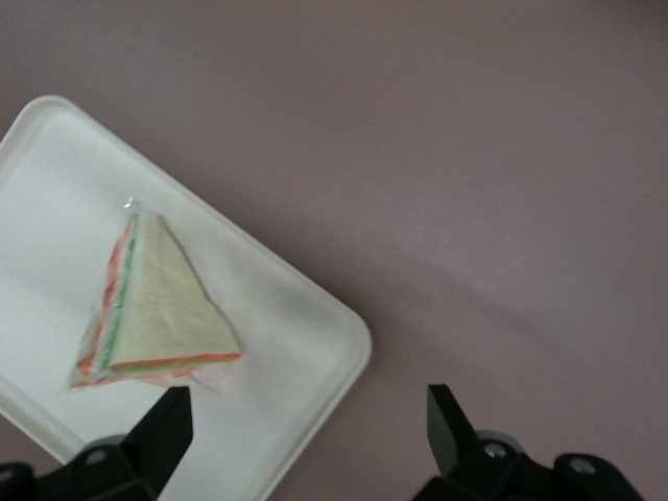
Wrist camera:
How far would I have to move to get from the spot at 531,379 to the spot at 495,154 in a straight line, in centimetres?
Approximately 19.0 centimetres.
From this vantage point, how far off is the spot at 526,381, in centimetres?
Around 33.4 centimetres.
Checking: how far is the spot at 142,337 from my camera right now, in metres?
It's 0.277 metres away.
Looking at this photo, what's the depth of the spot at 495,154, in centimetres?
The depth is 33.5 centimetres.
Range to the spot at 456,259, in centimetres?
33.9 centimetres.
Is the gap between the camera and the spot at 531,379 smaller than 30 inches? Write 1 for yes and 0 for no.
1
